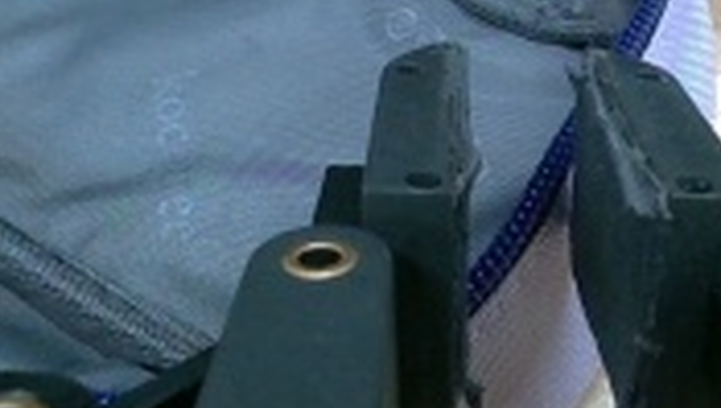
* **distance from camera to the surface at 22,344:** 132 millimetres.
* **distance from camera to the surface at 376,286:** 70 millimetres.
* **distance from camera to the pale outer wall at 512,393:** 103 millimetres.
* **distance from camera to the surface at 63,191:** 160 millimetres.
* **distance from camera to the surface at 335,327:** 66 millimetres.
* **distance from camera to the surface at 133,55:** 173 millimetres.
* **the surface at 59,47 depth estimate:** 176 millimetres.
* **Euclidean distance the surface at 76,364 to the pale outer wall at 512,393:** 62 millimetres.
